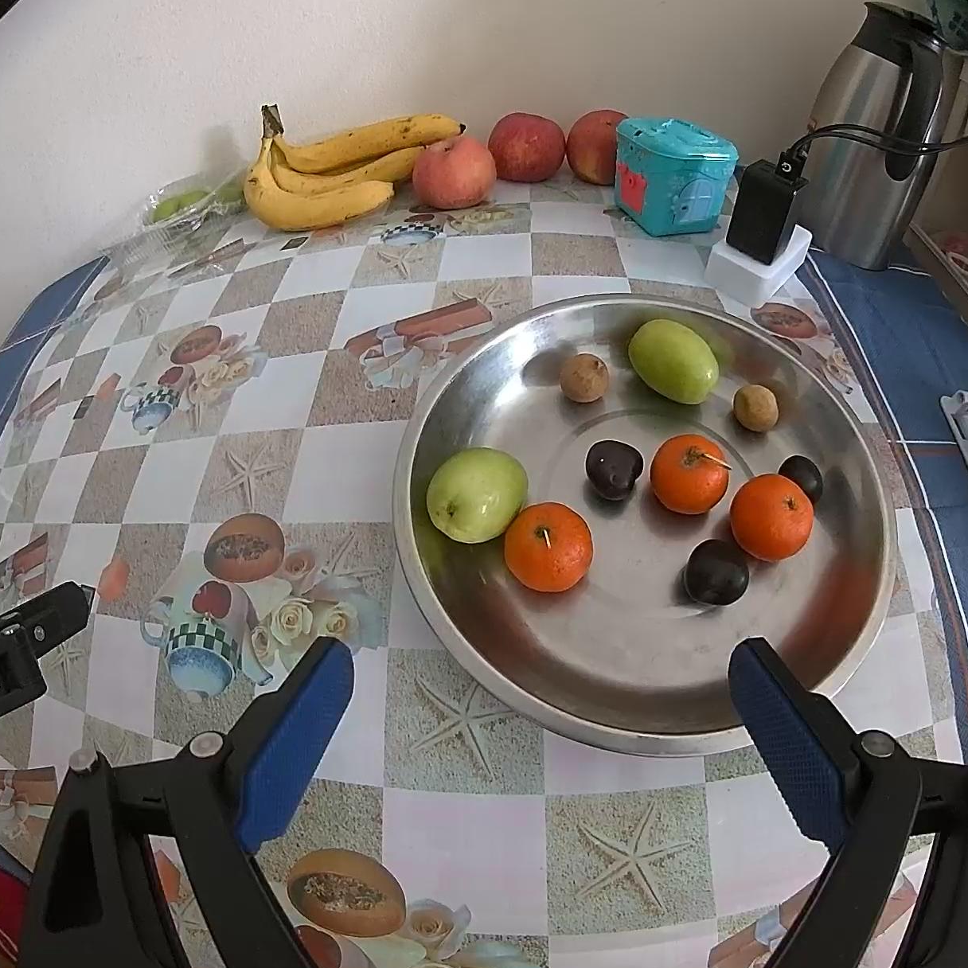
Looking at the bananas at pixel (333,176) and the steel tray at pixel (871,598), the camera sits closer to the steel tray.
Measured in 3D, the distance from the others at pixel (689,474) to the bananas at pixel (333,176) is 44 cm.
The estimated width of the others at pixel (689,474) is 4 cm.
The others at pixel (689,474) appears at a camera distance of 20 cm.
